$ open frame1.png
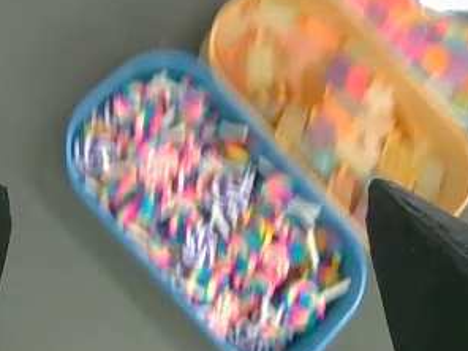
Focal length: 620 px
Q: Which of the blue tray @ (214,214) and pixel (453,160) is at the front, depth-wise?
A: The blue tray @ (214,214)
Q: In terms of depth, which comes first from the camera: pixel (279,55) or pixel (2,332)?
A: Pixel (2,332)
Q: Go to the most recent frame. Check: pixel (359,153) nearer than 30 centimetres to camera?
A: No
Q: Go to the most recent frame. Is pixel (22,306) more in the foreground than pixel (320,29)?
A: Yes
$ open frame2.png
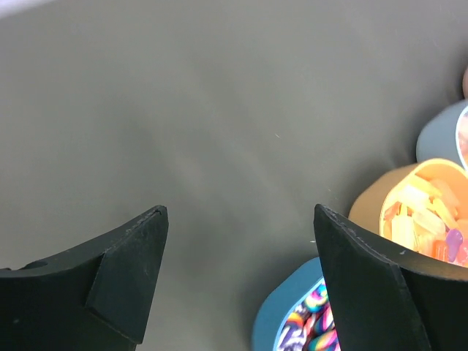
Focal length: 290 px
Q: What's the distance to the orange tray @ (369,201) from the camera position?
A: 20.2 centimetres
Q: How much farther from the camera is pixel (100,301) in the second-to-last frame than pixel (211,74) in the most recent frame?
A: 15.3 centimetres
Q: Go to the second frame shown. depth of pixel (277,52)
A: 22.7 centimetres
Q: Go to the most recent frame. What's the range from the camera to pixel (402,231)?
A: 20.9 centimetres
